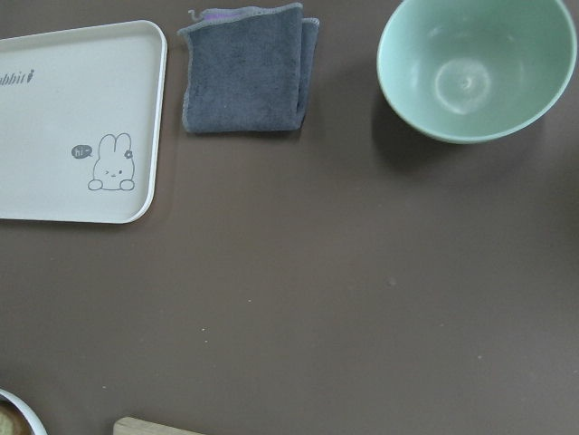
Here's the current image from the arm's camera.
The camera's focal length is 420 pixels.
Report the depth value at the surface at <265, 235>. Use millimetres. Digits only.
394
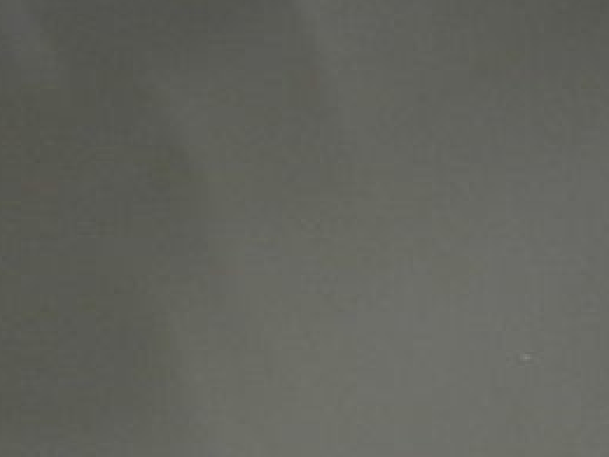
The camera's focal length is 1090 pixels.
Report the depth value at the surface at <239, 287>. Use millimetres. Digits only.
381
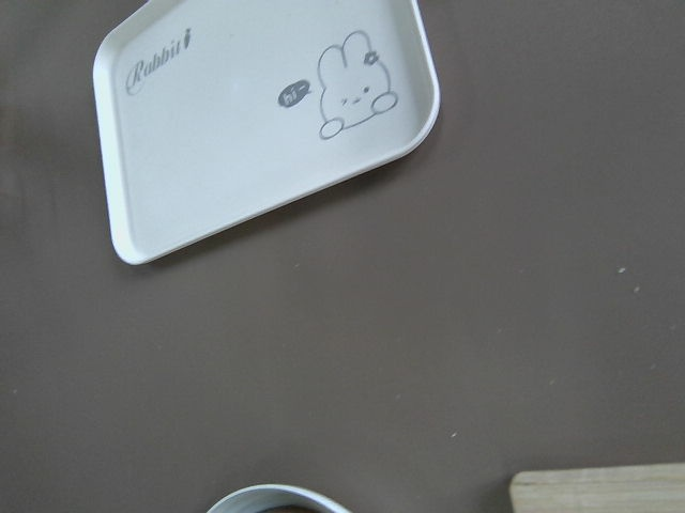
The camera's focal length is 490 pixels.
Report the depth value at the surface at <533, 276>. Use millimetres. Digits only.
272
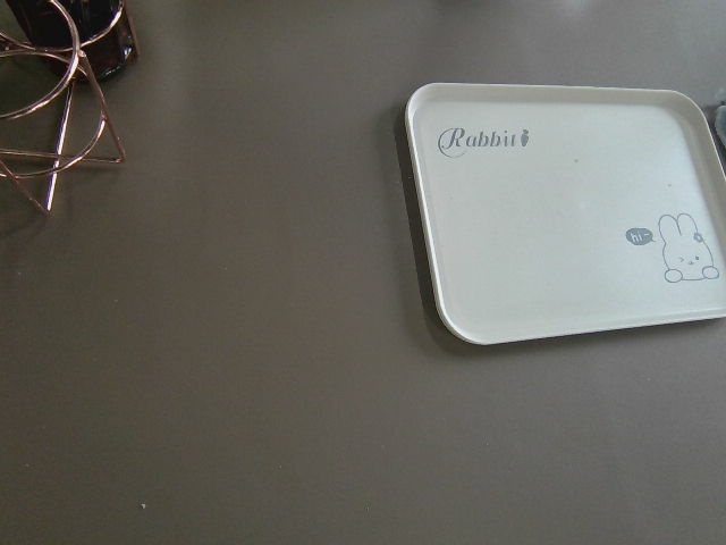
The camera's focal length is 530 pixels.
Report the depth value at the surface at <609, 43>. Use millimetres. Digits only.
520
